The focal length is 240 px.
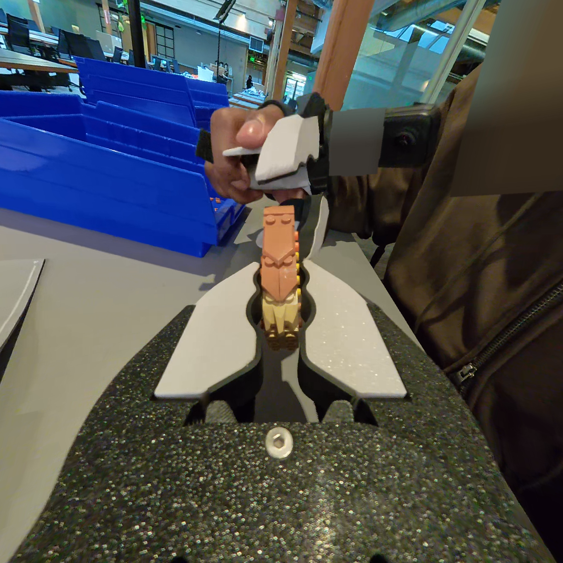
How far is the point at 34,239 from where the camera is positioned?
0.809ft

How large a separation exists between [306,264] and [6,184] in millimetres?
346

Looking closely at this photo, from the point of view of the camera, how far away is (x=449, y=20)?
339.2cm

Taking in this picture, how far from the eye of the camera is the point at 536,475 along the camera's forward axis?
0.581 ft

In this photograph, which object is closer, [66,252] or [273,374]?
[273,374]

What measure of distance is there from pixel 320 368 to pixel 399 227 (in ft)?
1.249

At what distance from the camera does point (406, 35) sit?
3.754 meters

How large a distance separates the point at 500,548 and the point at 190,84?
93.0cm

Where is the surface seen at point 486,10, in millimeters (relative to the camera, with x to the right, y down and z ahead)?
(2864, -3775, 3293)

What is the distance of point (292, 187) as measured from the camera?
0.214 metres

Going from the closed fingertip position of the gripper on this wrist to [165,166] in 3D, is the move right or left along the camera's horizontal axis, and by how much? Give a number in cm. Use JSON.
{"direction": "left", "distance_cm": 10.4}

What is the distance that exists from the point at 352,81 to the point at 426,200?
4974mm

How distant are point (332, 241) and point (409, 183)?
14.0cm

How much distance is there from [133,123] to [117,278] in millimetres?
297

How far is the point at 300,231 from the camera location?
0.614ft

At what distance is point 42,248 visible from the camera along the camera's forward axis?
9.48 inches

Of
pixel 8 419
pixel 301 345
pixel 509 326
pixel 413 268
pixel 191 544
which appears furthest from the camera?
pixel 413 268

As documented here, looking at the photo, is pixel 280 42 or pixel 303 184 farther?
pixel 280 42

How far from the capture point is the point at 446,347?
0.243m

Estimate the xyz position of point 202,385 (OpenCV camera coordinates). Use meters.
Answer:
(-0.022, 0.029, 0.065)

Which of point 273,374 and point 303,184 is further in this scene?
point 303,184

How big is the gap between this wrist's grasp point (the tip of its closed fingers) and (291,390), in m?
0.103

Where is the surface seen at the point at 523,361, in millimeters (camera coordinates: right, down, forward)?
(190, 63, 186)

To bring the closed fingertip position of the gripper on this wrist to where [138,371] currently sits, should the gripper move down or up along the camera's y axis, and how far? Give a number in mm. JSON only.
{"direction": "down", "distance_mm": 36}

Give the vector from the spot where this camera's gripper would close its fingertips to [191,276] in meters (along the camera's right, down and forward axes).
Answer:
(-0.098, 0.004, 0.115)

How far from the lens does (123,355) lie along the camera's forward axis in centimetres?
17.5

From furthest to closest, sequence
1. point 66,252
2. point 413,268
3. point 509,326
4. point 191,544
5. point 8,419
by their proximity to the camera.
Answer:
1. point 413,268
2. point 66,252
3. point 509,326
4. point 8,419
5. point 191,544
